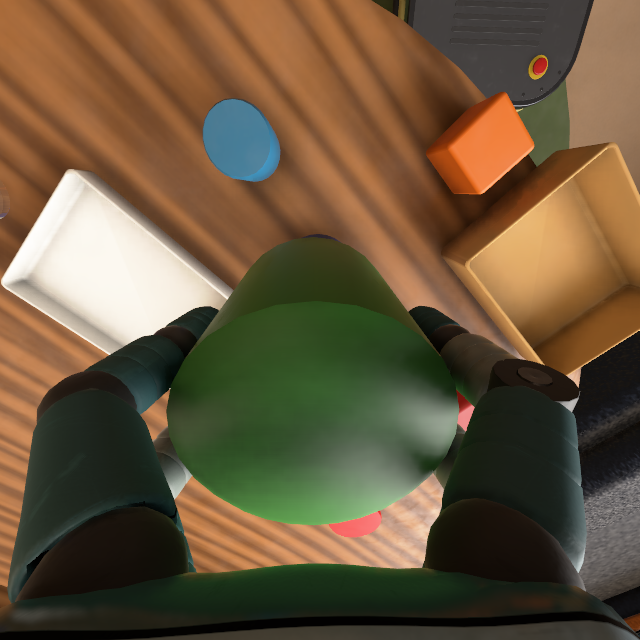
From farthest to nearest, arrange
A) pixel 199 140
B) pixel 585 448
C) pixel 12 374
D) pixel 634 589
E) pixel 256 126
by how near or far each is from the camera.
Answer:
pixel 634 589 > pixel 585 448 > pixel 12 374 > pixel 199 140 > pixel 256 126

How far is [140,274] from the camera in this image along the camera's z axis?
34.9 cm

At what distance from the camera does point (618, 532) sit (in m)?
1.058

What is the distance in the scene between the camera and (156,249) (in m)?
0.338

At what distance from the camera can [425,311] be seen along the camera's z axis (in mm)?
111

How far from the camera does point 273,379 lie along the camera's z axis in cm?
7.0

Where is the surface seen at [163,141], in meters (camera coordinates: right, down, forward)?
(-0.163, -0.186, 0.297)

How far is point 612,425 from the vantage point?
1.009 metres

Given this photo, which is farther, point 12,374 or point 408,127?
point 12,374

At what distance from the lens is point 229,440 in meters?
0.079

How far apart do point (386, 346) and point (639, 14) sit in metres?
1.568

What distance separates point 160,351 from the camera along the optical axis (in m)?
0.084

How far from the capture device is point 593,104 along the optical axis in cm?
96.3

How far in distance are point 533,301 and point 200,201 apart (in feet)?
1.445

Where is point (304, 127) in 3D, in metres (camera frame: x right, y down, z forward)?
(-0.016, -0.200, 0.296)

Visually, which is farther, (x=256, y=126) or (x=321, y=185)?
(x=321, y=185)

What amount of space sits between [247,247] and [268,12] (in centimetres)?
21.4

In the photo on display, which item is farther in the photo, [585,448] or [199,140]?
[585,448]

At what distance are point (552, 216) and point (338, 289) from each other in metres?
0.393

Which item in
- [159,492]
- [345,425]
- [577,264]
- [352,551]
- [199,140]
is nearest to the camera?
[159,492]

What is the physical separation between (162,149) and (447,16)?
0.791m

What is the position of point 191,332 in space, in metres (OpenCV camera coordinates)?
(-0.045, 0.004, 0.099)
